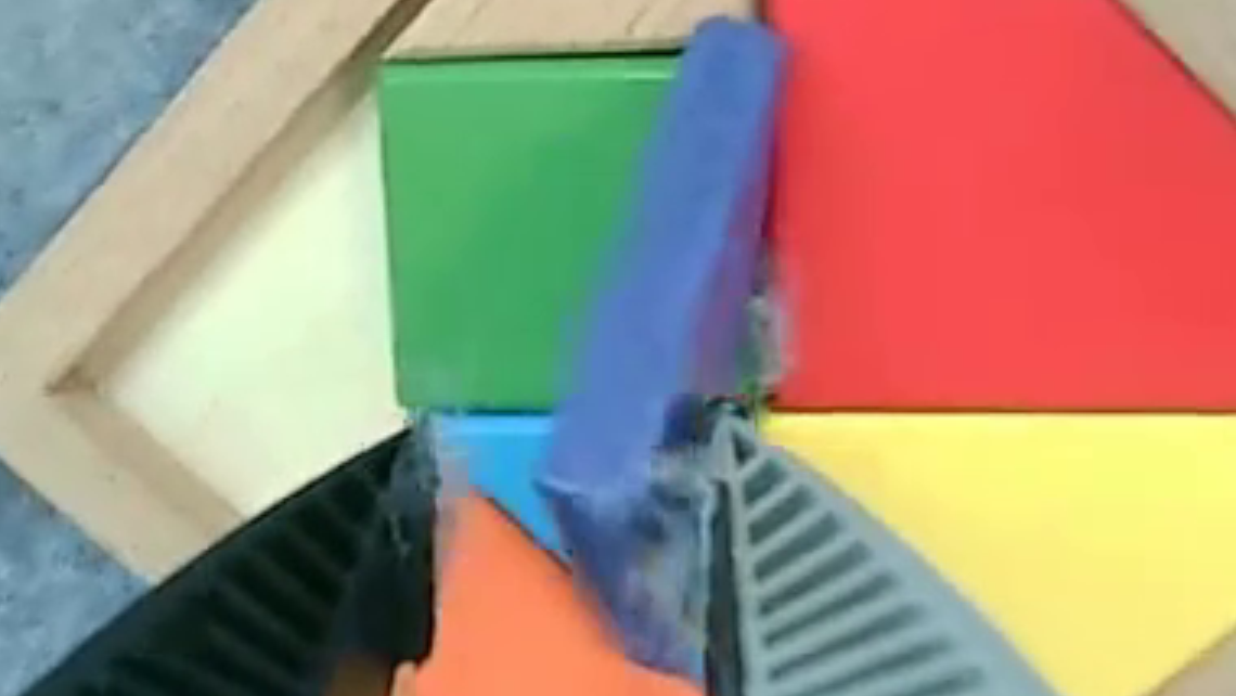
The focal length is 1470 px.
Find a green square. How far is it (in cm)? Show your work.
Position in the image: (509, 154)
Endpoints: (526, 60), (526, 408)
Apparent size = 408 - 60 = 348 px
True size ≈ 3.4 cm
Depth = focal length * true size / apparent size = 1470 * 3.4 / 348 = 14.4 cm
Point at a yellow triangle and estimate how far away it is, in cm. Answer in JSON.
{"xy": [1117, 538], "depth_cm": 14.3}
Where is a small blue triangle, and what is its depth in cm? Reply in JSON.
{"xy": [496, 447], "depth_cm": 14.6}
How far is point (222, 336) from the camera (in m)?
0.154
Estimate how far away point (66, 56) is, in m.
0.151
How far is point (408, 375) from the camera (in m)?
0.146
